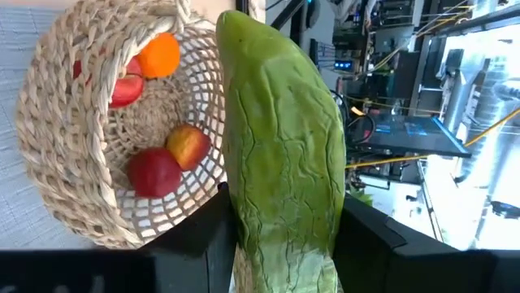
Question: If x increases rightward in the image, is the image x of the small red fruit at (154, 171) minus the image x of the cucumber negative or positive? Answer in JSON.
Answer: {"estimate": "negative"}

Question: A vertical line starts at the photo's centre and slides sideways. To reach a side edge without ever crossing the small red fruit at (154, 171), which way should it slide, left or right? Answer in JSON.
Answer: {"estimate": "right"}

